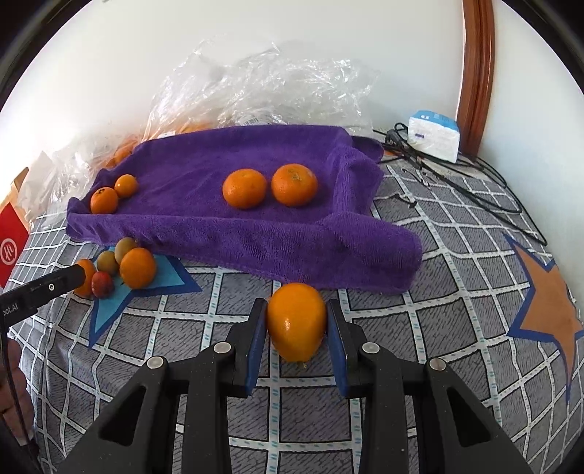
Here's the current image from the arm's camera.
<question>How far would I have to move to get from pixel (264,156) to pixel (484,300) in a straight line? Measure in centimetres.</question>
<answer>28.7cm</answer>
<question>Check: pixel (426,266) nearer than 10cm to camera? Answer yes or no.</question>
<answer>no</answer>
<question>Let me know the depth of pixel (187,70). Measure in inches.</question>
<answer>10.7in</answer>
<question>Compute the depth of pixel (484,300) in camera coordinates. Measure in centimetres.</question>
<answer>11.9cm</answer>
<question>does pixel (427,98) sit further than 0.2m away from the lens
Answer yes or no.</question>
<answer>yes</answer>
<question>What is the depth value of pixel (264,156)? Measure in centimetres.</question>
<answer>27.6cm</answer>
